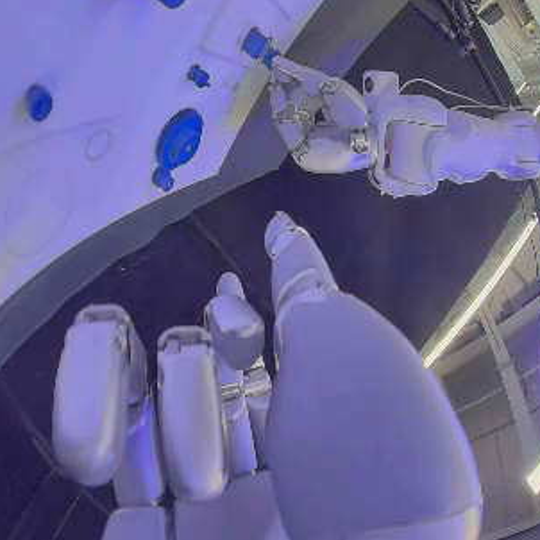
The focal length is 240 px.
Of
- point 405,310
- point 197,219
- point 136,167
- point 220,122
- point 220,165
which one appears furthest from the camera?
point 405,310

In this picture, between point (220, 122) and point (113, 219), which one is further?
point (220, 122)

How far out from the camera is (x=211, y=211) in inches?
33.95

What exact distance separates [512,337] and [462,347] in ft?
2.266

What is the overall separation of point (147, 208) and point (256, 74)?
0.670ft

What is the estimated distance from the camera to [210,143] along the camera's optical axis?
341 mm

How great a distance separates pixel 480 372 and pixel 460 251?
202.9 cm

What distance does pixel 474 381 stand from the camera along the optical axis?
2.045 meters

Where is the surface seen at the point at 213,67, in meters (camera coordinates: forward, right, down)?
(0.225, -0.062, -0.172)

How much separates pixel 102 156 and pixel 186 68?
0.096 metres

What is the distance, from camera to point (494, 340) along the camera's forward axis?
1861 mm

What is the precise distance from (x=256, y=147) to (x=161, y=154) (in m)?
0.319

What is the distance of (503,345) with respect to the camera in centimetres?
171.3

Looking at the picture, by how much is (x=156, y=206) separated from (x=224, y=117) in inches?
5.37

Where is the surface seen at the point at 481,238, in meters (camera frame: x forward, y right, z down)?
(1.022, 1.161, -0.197)

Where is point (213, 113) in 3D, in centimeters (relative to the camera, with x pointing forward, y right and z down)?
(29.1, -7.4, -16.2)

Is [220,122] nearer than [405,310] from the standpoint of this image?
Yes

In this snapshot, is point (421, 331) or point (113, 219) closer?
point (113, 219)

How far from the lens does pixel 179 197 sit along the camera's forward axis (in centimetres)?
37.8

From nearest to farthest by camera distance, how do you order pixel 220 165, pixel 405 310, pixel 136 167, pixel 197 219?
1. pixel 136 167
2. pixel 220 165
3. pixel 197 219
4. pixel 405 310

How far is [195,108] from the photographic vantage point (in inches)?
9.95

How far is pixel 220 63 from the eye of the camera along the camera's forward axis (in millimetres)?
229

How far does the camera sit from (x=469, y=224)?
1.007 m
